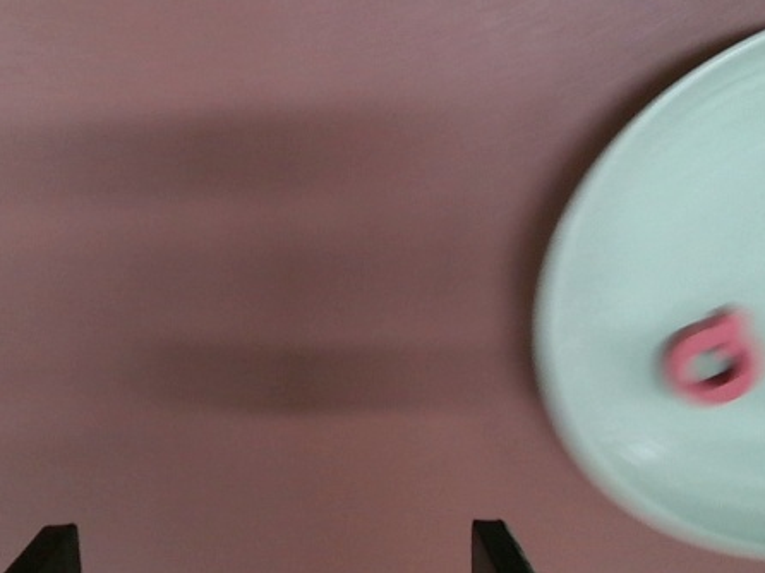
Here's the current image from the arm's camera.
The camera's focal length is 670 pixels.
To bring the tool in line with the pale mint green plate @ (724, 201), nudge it right.
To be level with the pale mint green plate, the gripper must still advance 79 millimetres.
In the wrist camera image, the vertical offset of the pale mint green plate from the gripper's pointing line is 83 millimetres up.
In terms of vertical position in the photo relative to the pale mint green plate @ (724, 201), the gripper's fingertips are further down.
